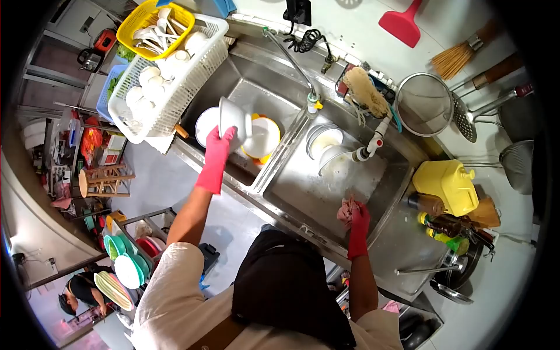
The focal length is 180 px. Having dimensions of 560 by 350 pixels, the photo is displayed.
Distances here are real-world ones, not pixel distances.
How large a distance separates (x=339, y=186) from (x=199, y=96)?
2.704ft

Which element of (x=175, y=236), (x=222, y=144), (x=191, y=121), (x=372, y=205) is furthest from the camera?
(x=191, y=121)

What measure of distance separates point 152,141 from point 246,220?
3.166 ft

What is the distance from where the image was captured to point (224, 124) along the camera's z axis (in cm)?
46.8

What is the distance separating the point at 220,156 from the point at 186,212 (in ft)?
0.547

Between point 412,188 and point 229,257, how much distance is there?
1544 millimetres

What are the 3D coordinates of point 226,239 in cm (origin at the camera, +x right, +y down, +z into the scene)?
(-41.9, 57.0, 152.1)

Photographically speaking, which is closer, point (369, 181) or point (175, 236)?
point (175, 236)

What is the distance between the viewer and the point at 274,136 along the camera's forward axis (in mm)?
838

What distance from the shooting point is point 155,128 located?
1.814 ft

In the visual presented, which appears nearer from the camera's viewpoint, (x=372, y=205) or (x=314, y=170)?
(x=372, y=205)

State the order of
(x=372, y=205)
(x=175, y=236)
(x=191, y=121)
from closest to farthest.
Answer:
(x=175, y=236) < (x=372, y=205) < (x=191, y=121)

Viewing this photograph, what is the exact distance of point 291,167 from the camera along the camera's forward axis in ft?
2.832

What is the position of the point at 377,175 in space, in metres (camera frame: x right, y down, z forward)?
(0.552, -0.008, 0.829)

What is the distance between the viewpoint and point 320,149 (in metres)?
0.854

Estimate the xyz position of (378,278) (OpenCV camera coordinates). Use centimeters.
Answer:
(46.5, 45.1, 59.5)

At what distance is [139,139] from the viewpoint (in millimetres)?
497

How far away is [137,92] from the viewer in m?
0.586

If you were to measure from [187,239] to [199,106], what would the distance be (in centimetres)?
66.9

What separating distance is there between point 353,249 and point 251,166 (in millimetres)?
659

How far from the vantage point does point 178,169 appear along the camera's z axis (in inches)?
60.87

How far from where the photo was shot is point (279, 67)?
0.642 meters

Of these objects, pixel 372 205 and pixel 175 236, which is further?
pixel 372 205
